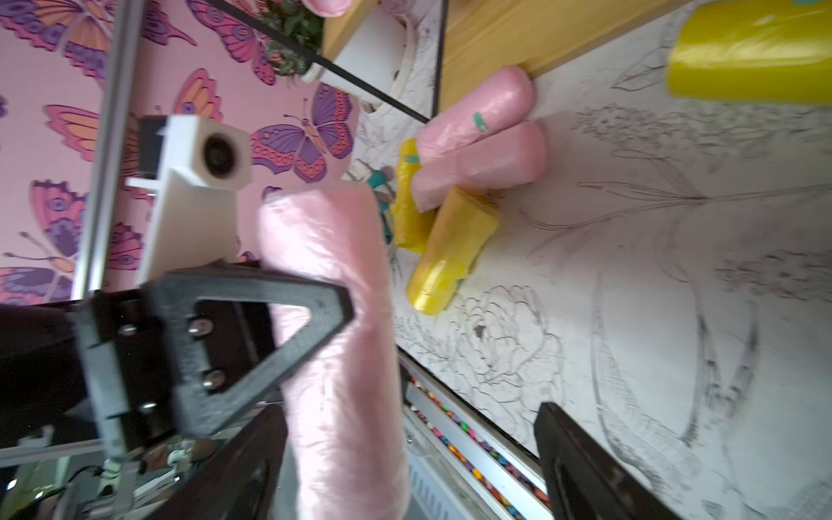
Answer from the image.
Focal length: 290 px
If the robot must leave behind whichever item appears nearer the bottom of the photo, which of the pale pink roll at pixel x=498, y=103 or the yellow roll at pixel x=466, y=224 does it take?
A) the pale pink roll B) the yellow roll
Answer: A
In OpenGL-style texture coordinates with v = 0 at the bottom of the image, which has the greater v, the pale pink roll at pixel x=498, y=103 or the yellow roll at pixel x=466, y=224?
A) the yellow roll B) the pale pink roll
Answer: B
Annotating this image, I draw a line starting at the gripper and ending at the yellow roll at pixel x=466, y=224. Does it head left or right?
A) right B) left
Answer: A
